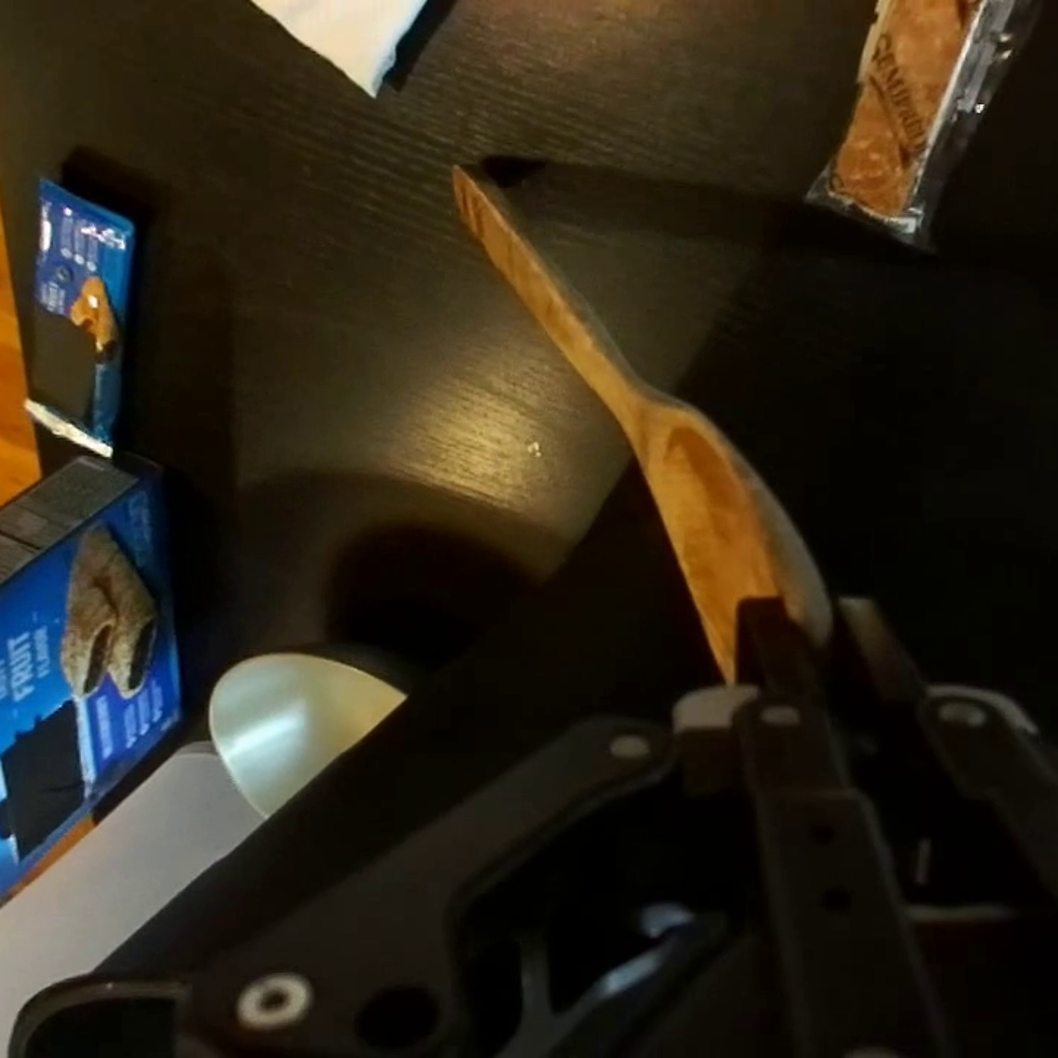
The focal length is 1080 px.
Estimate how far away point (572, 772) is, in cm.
11.5
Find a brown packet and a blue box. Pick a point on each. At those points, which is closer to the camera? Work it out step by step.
Brown packet: at (945, 41), depth ≈ 31.7 cm
Blue box: at (18, 666), depth ≈ 50.5 cm
Depths: 31.7 < 50.5
Closer to the camera: brown packet
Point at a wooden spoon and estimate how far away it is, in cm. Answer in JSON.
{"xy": [736, 541], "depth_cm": 17.4}
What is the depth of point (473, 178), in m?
0.38
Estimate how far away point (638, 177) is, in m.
0.39
